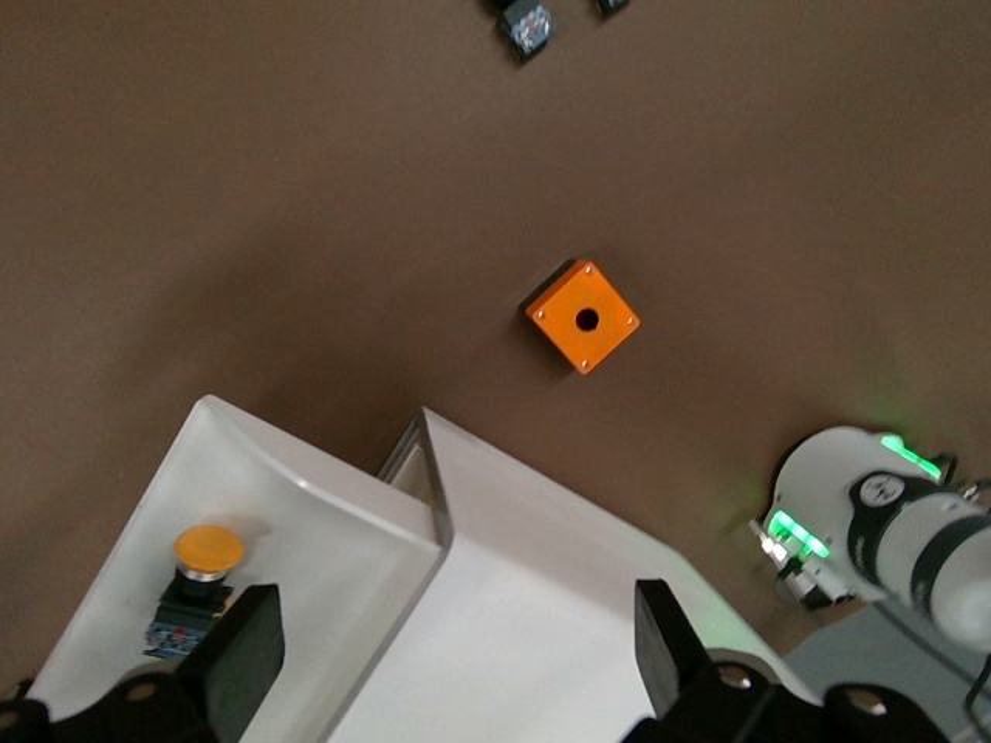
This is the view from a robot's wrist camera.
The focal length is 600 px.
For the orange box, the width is 88mm.
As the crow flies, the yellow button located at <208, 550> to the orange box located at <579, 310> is 353mm.
